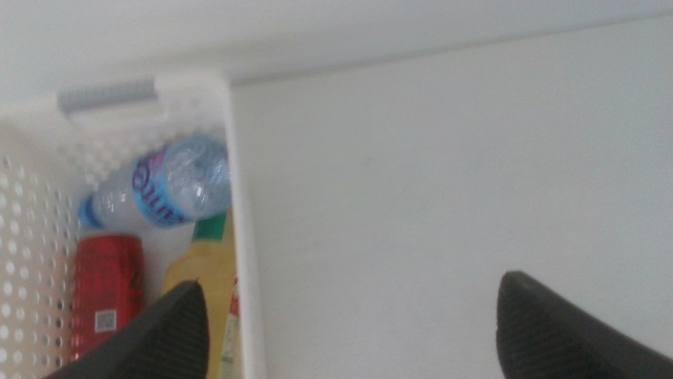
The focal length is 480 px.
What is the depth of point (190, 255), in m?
0.400
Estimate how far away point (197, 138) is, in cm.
40.5
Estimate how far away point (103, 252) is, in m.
0.404
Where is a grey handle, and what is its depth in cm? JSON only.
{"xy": [107, 97], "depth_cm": 36.1}
